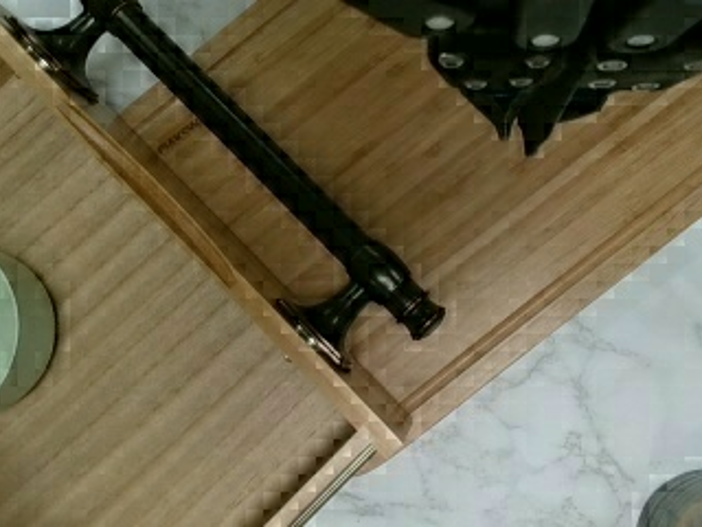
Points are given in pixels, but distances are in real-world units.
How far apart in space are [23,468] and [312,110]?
302mm

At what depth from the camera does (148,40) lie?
391mm

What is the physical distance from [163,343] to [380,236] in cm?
15.8

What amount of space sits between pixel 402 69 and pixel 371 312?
16.5cm

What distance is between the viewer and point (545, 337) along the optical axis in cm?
42.6

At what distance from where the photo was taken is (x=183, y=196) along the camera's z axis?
41.3cm

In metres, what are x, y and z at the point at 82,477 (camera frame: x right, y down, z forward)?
(-0.173, 0.138, 0.450)

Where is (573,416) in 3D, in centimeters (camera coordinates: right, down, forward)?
(14.5, 9.9, 43.6)

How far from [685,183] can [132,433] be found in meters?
0.39

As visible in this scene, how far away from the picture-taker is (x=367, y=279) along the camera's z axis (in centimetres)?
36.9

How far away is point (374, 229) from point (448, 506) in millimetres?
188

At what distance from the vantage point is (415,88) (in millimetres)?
452

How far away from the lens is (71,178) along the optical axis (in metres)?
0.47

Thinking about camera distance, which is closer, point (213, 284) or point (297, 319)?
point (297, 319)

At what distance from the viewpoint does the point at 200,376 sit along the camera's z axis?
0.44 meters

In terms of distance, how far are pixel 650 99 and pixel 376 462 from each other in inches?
11.56

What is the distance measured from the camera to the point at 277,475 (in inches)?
17.03

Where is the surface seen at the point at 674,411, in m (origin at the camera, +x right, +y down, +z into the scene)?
(0.208, 0.095, 0.428)

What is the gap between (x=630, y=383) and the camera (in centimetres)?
43.3

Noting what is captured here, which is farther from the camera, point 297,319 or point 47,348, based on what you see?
point 47,348

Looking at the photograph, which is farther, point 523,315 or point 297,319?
point 523,315
